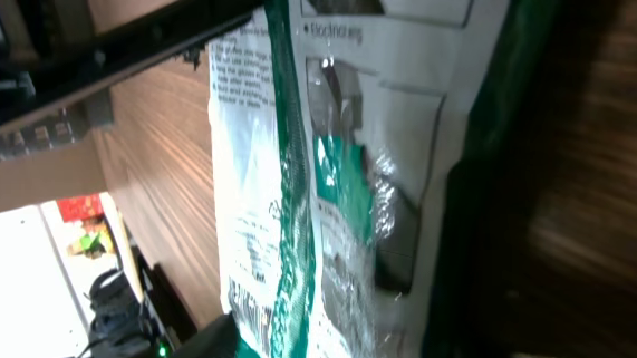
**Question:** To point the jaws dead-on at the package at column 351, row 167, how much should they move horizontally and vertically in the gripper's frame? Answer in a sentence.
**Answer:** In the gripper's frame, pointing the fingers straight at the package at column 351, row 167 calls for a shift of 0.1 inches right and 1.7 inches up.

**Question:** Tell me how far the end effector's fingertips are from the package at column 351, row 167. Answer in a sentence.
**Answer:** From the fingertips, the distance to the package at column 351, row 167 comes to 1.7 inches.

